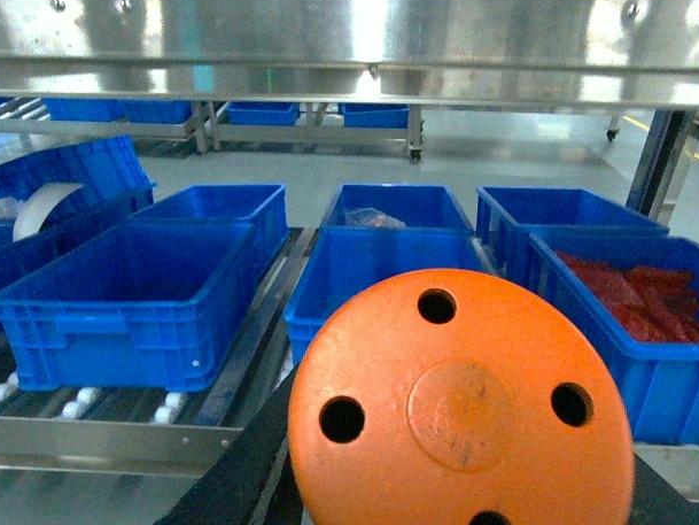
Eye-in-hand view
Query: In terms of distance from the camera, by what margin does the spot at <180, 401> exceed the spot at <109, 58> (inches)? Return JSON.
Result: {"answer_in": 13.4}
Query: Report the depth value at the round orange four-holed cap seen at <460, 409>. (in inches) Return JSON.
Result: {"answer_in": 2.5}
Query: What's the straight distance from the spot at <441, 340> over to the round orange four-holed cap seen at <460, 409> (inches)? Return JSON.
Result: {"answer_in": 0.4}
